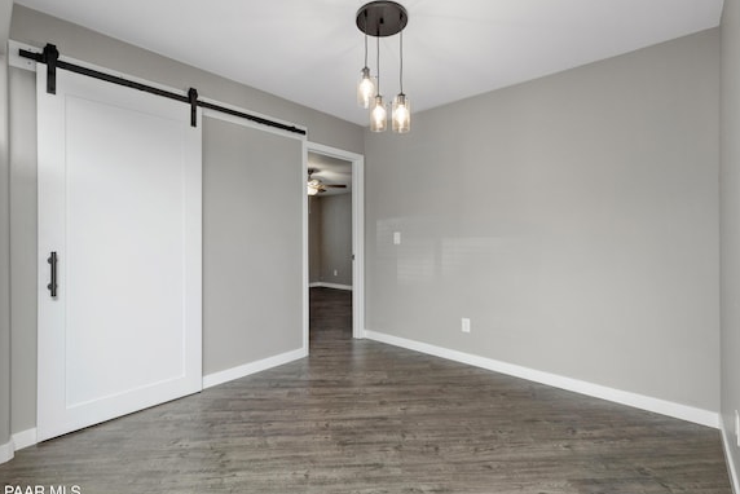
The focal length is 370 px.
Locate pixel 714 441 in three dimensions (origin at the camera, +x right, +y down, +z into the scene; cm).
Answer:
(203, 115, 225)

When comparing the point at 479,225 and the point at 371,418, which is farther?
the point at 479,225

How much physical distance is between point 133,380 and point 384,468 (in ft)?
5.99

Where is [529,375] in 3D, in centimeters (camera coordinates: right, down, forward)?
(137, 110, 324)

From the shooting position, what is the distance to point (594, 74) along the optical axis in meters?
2.84

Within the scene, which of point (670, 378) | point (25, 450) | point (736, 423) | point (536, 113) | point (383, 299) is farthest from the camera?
point (383, 299)

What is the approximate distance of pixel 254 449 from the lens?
2.16 m

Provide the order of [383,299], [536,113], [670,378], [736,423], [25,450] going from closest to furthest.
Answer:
1. [736,423]
2. [25,450]
3. [670,378]
4. [536,113]
5. [383,299]

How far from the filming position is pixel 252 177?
331 centimetres

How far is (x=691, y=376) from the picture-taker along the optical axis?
8.21ft

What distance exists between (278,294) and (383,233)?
140 centimetres

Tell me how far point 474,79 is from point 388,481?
9.83ft

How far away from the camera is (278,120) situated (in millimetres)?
3488

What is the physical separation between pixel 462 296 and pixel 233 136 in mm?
2553

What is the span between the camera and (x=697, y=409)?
2.49 meters

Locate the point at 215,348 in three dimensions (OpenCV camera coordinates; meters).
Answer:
(-1.27, 0.83, 3.08)

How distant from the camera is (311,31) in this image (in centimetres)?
241

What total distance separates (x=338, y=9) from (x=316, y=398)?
2642mm

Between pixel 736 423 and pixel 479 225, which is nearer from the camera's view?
pixel 736 423

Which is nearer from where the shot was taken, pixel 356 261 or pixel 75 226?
pixel 75 226

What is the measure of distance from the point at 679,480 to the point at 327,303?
568cm

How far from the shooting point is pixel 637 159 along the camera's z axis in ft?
8.70

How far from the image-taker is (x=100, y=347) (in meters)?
2.42
